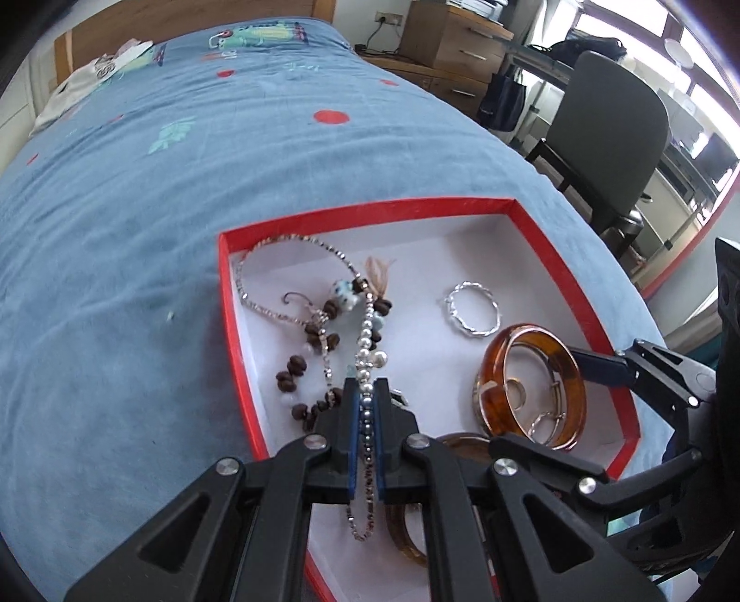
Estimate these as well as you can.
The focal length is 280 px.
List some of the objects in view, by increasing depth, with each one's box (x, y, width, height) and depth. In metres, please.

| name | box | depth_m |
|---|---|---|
| amber bangle | [473, 324, 113, 126] | 0.115 |
| amber bangle | [385, 433, 106, 134] | 0.128 |
| brown bead bracelet | [276, 298, 116, 134] | 0.130 |
| silver ring bracelet | [444, 281, 57, 57] | 0.165 |
| red white box | [219, 198, 421, 404] | 0.189 |
| black bag | [476, 65, 50, 67] | 1.096 |

